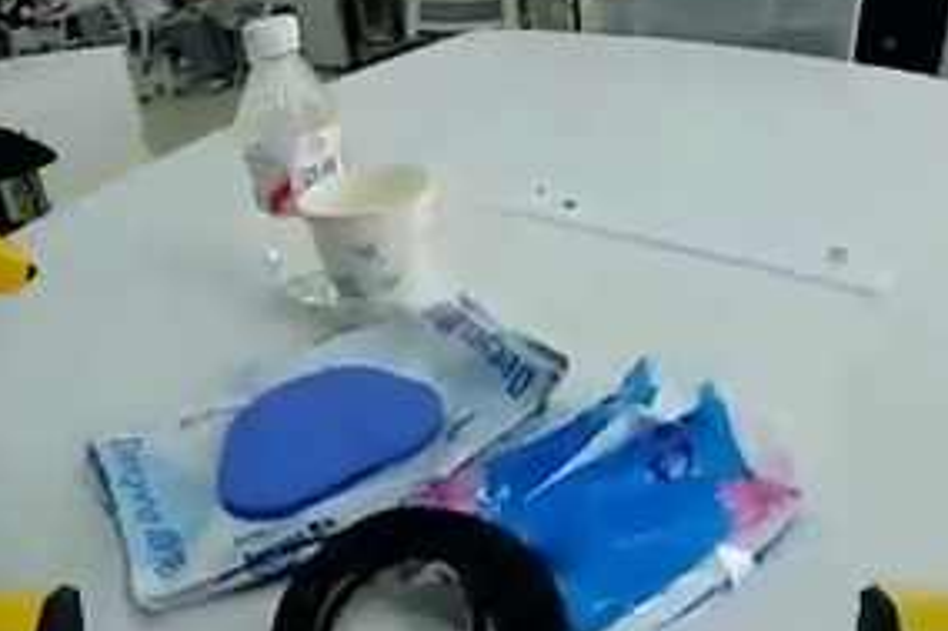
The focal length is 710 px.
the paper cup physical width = 6.4 cm
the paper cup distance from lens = 36.9 cm
